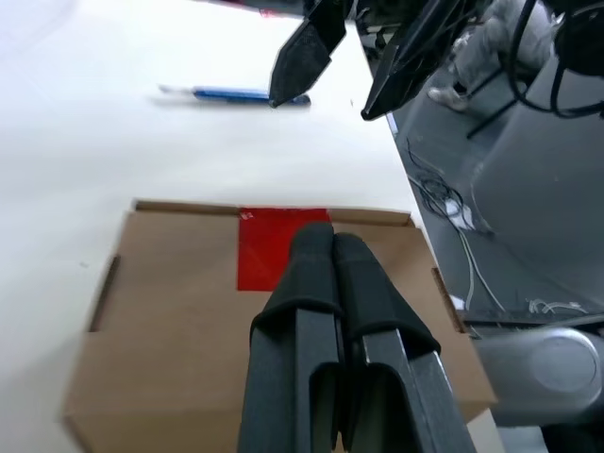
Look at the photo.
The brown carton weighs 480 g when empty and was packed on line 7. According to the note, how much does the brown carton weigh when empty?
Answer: The brown carton weighs 480 g when empty.
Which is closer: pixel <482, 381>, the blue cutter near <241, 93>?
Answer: pixel <482, 381>
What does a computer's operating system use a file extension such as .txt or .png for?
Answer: It uses the extension to tell what type of file it is and which program should open it.
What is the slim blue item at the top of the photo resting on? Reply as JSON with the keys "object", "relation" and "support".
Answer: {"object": "slim blue item", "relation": "on", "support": "white table"}
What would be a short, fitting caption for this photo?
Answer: Robot gripper above a cardboard box
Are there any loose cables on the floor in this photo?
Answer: Yes, there are
